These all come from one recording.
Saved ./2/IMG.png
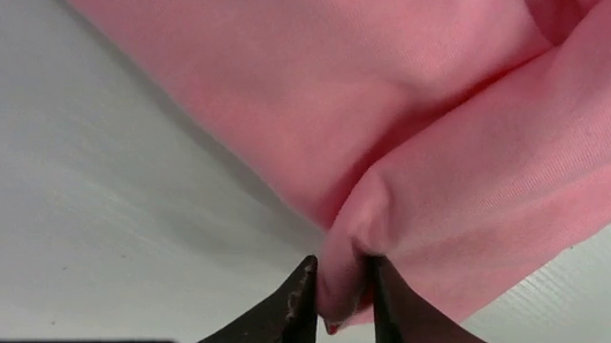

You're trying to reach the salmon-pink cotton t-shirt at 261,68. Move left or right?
Left.

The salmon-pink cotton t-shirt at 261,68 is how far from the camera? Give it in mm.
111 mm.

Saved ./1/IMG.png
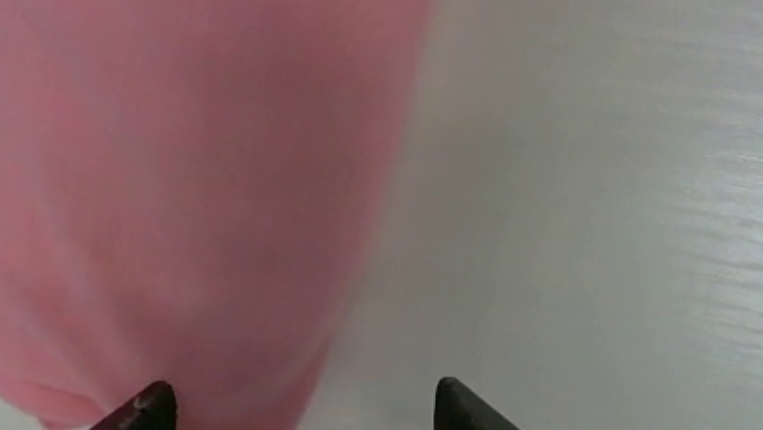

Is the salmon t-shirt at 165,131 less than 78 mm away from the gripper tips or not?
Yes.

